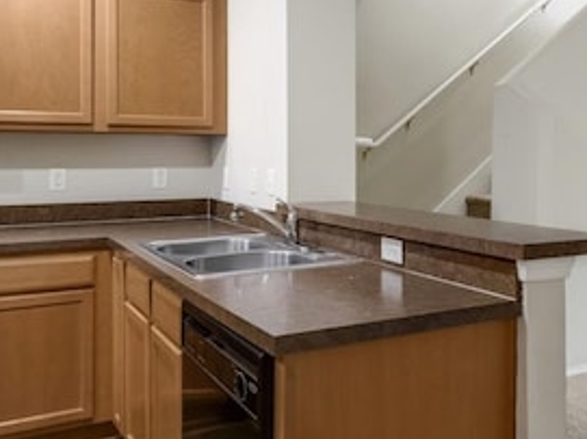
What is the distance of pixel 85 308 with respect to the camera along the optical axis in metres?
3.02

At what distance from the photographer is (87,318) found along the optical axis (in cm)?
302

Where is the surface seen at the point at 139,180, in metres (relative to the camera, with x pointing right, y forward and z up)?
(-0.81, 3.72, 0.23)

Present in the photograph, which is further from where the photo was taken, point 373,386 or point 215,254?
point 215,254

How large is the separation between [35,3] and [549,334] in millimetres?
2660

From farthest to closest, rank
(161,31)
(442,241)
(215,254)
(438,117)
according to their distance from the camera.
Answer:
1. (438,117)
2. (161,31)
3. (215,254)
4. (442,241)

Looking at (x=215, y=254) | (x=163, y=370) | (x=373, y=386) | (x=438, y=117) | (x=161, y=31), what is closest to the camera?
(x=373, y=386)

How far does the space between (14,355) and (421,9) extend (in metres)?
3.38

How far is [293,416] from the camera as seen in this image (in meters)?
1.51

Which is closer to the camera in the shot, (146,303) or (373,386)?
(373,386)

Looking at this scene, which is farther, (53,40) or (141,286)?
(53,40)

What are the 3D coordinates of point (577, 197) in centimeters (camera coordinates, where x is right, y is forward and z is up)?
(171, 382, 13)

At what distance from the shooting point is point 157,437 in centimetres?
243

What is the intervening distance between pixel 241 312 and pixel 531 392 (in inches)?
30.9

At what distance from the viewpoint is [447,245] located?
1.91m

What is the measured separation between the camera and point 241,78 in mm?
3269

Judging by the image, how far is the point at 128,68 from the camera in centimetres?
330

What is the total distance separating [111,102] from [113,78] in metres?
0.12

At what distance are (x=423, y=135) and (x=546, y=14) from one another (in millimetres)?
1369

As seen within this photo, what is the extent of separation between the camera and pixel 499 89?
3714 mm

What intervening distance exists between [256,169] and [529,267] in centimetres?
171

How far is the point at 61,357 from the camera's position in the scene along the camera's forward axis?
3.00 m

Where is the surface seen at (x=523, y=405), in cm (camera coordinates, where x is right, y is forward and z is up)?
(61, 175, -49)
